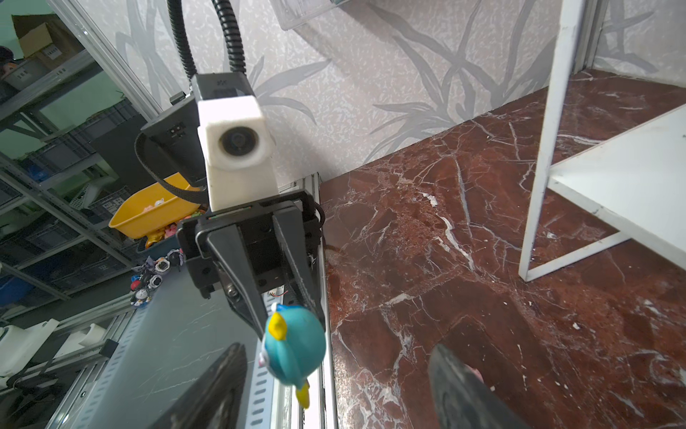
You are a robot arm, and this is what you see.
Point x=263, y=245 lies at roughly 0.187 m from the camera.
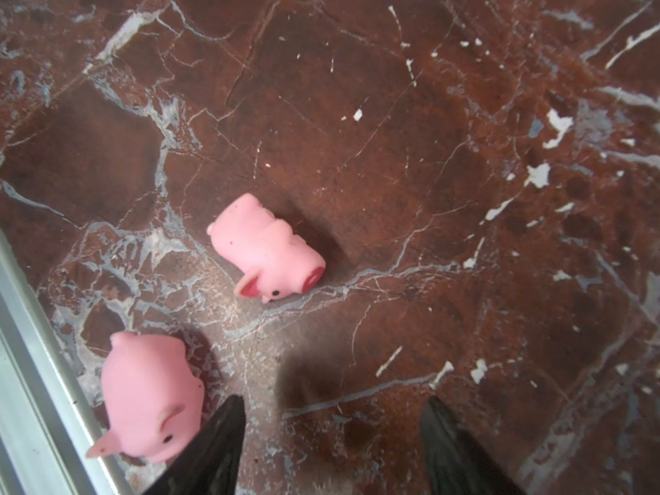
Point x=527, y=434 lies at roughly 0.107 m from the camera.
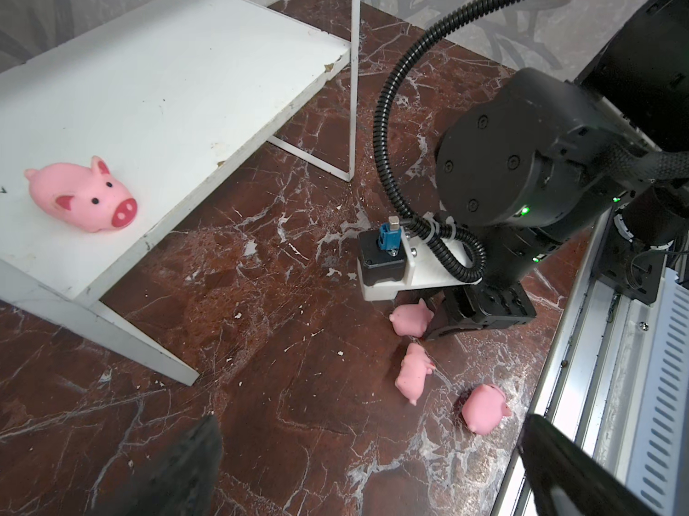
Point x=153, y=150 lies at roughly 0.221 m from the camera.
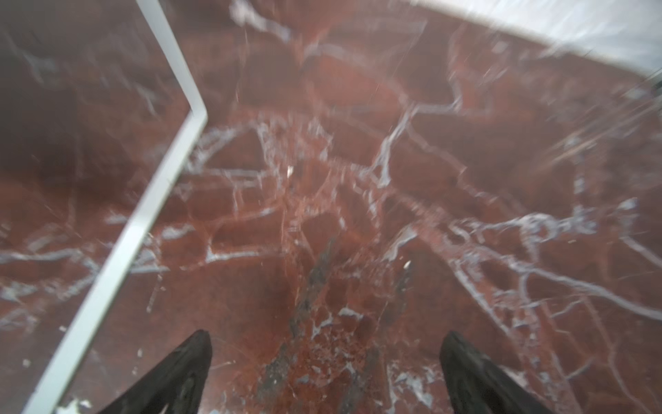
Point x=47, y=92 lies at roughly 0.172 m from the camera.
